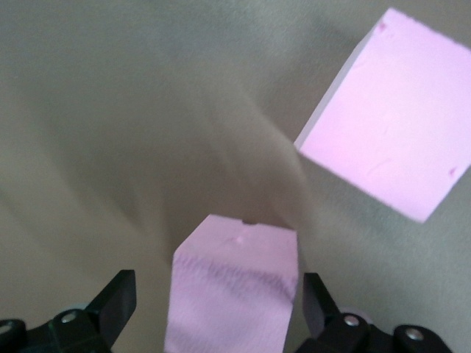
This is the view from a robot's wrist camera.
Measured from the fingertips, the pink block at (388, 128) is 12.0 centimeters away.
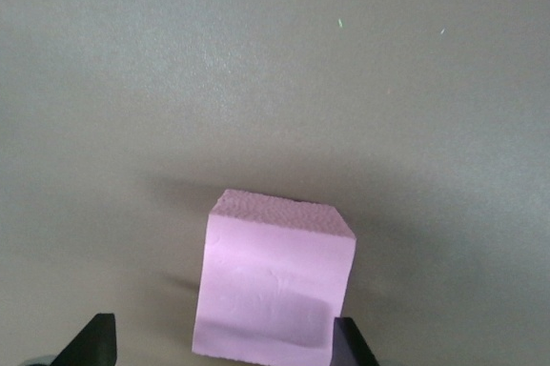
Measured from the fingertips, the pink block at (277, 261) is 4.4 centimeters away.
